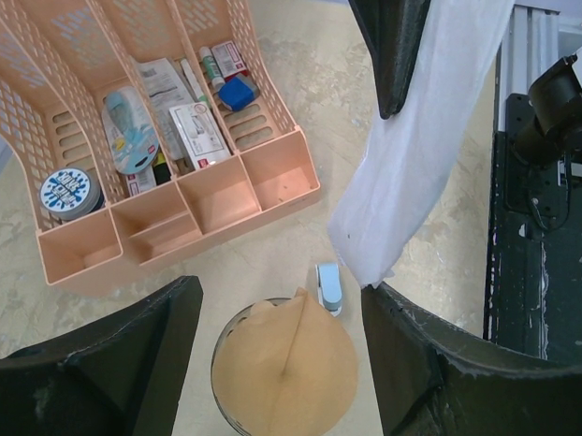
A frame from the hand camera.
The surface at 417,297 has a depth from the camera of 0.457 metres.
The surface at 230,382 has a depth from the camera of 0.264 metres.
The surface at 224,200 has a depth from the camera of 0.485 metres.
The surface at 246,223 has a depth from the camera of 0.465 metres.
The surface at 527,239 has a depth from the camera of 0.475 metres.
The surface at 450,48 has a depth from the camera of 0.108 metres.
